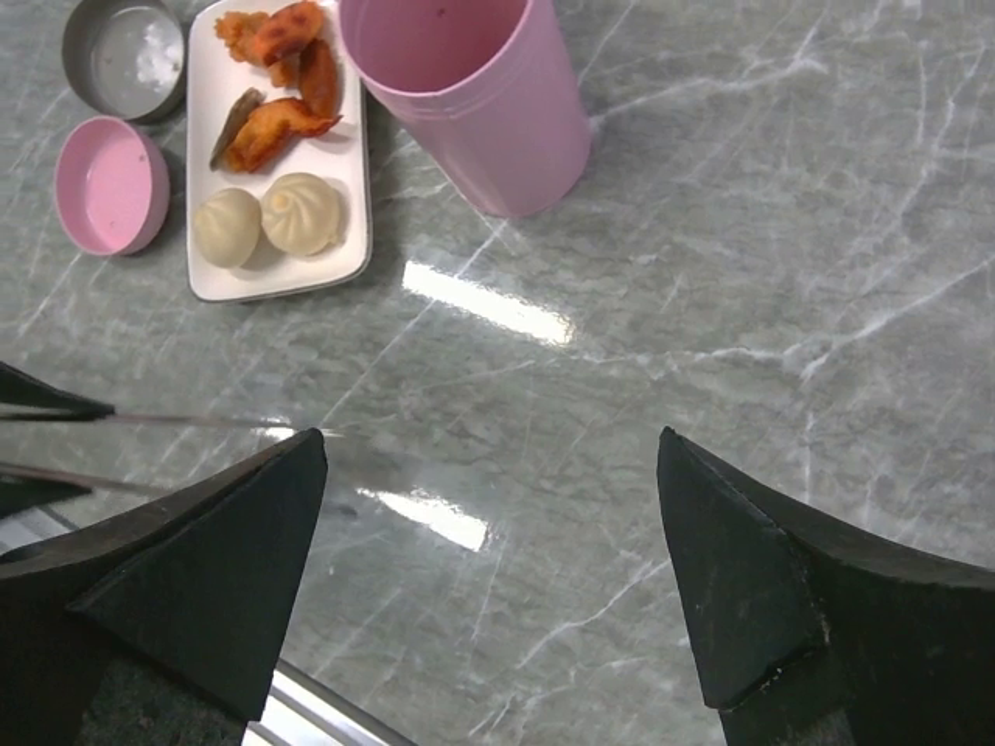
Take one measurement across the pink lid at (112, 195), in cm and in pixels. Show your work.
Real span ≈ 11.1 cm
Edge pixels: (112, 117), (112, 254)
Apparent span = 254 - 117 = 137 px
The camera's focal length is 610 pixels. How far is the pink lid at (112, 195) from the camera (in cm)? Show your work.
Depth = focal length · real span / apparent span = 610 · 11.1 / 137 = 49.4 cm
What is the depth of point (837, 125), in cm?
37.9
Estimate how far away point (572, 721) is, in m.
0.378
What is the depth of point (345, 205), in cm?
45.1
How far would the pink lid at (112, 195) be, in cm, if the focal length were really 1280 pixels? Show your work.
Depth = focal length · real span / apparent span = 1280 · 11.1 / 137 = 103.7 cm
